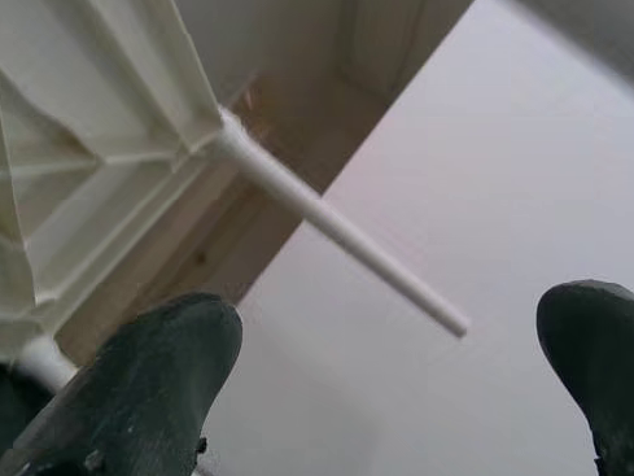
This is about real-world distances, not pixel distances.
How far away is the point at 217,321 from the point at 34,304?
0.422 metres

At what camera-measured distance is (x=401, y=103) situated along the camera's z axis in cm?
85.4

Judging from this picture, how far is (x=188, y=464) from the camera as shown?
3.17 inches

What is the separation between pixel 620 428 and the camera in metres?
0.073

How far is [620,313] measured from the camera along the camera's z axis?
3.01 inches

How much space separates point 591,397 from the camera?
0.082 m

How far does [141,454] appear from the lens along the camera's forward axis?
0.065 meters

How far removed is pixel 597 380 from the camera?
0.264ft

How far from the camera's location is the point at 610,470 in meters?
0.075

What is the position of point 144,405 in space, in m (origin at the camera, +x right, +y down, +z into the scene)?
(-0.021, 0.021, 0.066)

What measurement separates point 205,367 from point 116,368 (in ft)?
0.067

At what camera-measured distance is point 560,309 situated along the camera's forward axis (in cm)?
9.4

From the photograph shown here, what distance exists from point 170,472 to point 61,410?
1.8 cm

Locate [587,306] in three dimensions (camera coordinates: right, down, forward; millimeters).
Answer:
(46, 12, 86)

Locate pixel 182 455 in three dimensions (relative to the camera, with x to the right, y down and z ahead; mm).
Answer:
(-20, 32, 77)
